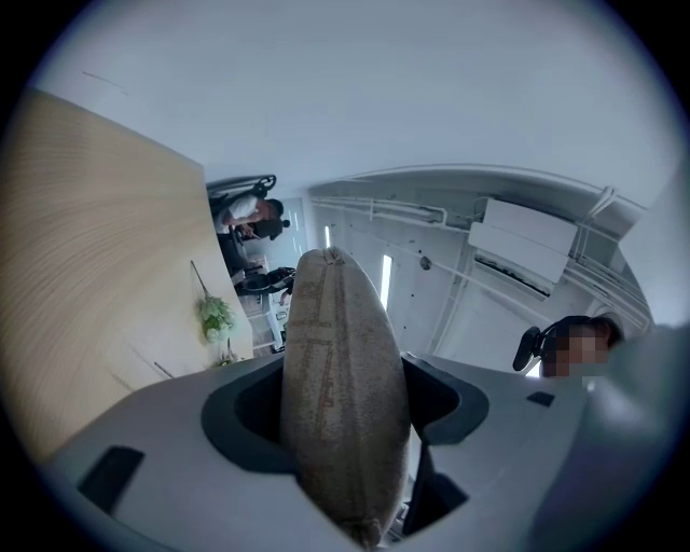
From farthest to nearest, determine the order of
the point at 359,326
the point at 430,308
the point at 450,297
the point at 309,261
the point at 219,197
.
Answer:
the point at 430,308 > the point at 450,297 > the point at 219,197 > the point at 309,261 > the point at 359,326

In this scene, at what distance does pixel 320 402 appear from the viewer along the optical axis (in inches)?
2.37

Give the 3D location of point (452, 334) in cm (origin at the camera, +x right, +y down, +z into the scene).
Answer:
(184.7, 111.3, 251.1)

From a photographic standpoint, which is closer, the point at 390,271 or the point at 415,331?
the point at 390,271

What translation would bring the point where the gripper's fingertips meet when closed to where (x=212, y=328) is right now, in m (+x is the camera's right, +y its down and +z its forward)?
(-0.421, 0.118, 0.289)

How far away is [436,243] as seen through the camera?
2.579 meters

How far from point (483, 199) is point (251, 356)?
250.4 cm

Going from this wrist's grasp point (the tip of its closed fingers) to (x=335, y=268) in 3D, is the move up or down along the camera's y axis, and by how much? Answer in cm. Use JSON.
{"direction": "up", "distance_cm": 5.6}

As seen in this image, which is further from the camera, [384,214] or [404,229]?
[404,229]

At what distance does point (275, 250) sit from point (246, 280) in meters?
2.692

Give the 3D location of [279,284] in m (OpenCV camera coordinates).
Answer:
(-1.161, 0.199, 2.634)

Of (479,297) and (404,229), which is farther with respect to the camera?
(404,229)

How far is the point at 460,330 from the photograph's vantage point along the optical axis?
2.349 m

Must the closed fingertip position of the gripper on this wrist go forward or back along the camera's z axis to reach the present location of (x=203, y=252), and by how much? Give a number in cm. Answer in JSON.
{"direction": "forward", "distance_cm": 39.4}

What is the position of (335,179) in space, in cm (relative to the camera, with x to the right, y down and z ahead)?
(-20.9, -155.5, 250.4)

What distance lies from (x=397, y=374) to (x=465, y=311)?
9.459ft

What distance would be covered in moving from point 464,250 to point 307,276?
2596mm

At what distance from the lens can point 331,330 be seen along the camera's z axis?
0.084 meters

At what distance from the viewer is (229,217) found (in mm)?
1249

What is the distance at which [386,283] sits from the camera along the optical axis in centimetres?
295.3

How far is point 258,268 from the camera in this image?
15.016 feet

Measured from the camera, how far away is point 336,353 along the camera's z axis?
76mm

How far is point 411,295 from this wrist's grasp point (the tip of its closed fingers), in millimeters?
3620

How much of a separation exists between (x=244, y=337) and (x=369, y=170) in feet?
6.028

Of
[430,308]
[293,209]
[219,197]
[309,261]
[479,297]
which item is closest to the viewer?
[309,261]

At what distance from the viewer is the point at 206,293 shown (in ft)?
1.422

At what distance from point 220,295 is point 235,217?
3.442 feet
